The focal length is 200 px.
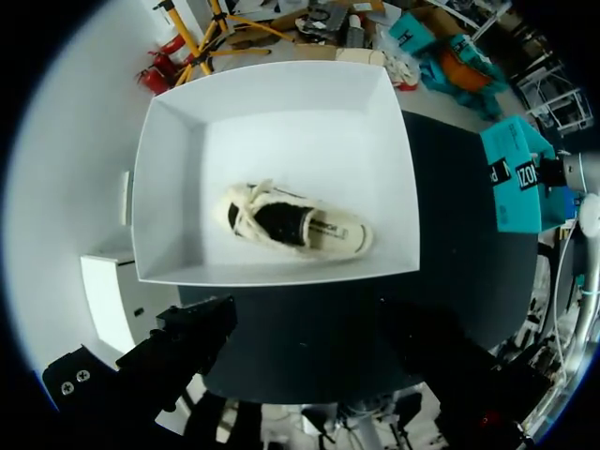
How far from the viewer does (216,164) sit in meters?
0.342

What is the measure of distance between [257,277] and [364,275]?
0.423ft

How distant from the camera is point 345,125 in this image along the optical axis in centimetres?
34.1

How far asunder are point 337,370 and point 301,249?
29.2 centimetres

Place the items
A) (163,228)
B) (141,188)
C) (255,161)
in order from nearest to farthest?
(141,188) → (163,228) → (255,161)

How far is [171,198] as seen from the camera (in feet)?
0.992

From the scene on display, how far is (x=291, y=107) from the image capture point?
328 mm

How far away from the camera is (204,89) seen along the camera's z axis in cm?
23.0

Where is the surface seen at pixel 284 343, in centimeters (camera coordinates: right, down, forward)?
(-4.2, 22.4, 34.6)

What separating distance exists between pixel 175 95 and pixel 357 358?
0.612 metres

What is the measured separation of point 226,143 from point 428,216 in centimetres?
43.0

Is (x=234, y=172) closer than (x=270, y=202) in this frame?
No

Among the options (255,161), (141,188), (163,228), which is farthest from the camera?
(255,161)

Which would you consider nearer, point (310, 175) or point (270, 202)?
point (270, 202)

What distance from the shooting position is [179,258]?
32.3 centimetres

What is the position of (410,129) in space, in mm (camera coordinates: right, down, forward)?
(225, -218, 346)

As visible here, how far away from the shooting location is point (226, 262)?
1.126 ft

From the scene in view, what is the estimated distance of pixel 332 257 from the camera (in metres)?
0.303

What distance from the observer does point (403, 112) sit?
34.6 cm

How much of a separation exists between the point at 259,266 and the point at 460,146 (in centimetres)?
53.5

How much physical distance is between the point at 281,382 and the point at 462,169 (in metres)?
0.649

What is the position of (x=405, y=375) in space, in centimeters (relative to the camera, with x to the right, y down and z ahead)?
(24.8, 36.1, 34.9)

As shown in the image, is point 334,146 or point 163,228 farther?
point 334,146
